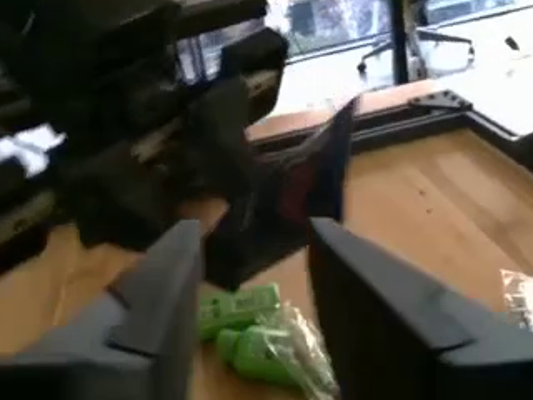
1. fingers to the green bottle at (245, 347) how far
30.5 cm
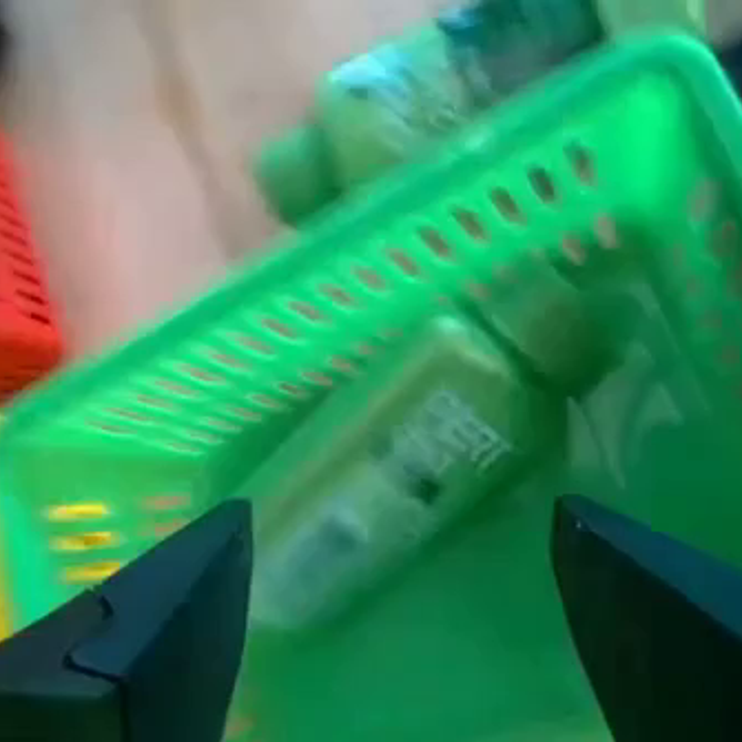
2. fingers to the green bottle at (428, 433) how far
3.1 cm
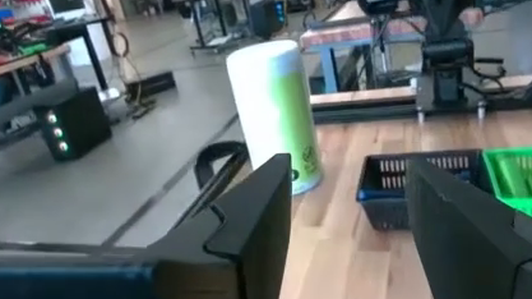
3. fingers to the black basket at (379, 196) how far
39.7 cm
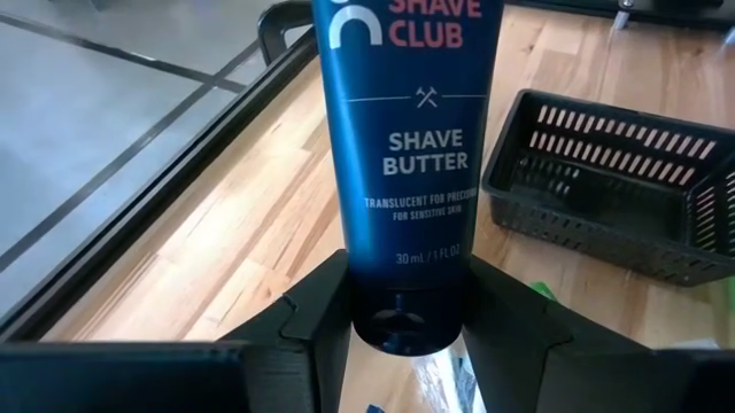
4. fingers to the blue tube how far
6.6 cm
